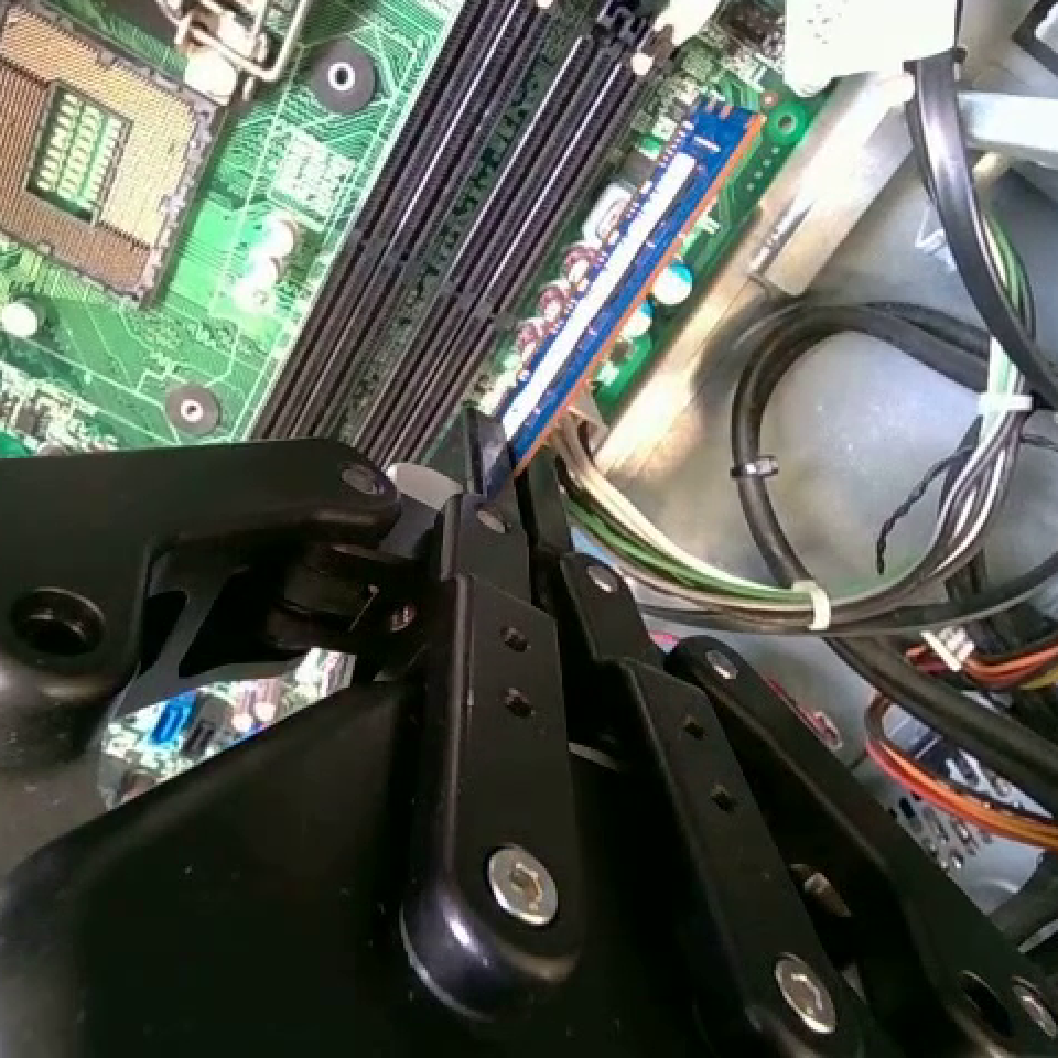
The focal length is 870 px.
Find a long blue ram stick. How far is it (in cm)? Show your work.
Pixel: (717, 133)
Edge pixels: (507, 434), (734, 109)
Size in the image = √((734 − 507)² + (434 − 109)²) = 396 px
Real size ≈ 6.4 cm
Distance from the camera = focal length × real size / size in the image = 870 × 6.4 / 396 = 14.1 cm
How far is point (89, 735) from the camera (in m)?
0.071
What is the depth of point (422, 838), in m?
0.067
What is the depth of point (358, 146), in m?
0.167
